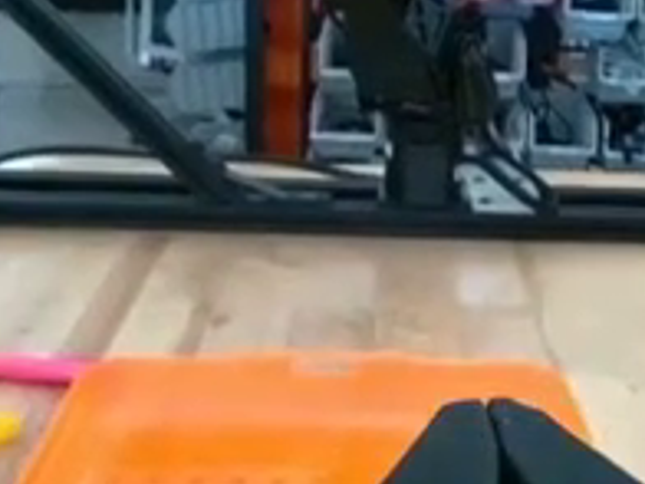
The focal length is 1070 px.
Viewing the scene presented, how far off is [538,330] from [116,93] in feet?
1.104

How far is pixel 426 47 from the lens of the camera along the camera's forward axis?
68.0cm

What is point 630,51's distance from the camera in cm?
221.2

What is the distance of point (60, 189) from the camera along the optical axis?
0.782m

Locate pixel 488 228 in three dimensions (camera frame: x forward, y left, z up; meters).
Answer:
(0.732, -0.116, 0.009)

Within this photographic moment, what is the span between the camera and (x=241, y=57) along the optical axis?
2.786 meters

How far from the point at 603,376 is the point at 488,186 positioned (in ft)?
0.827

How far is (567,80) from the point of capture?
2315 millimetres

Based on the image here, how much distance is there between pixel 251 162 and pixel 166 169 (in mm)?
134

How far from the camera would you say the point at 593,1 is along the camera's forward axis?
2.210 m

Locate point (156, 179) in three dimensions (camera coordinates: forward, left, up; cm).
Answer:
(78.0, 11.9, 4.5)

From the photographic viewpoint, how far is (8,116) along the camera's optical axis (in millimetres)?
3598

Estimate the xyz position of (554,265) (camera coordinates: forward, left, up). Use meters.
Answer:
(0.680, -0.151, -0.015)

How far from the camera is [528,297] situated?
2.077 ft

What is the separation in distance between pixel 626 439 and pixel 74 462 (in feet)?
0.796

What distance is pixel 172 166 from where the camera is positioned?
75.5 cm

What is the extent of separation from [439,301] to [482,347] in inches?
2.56
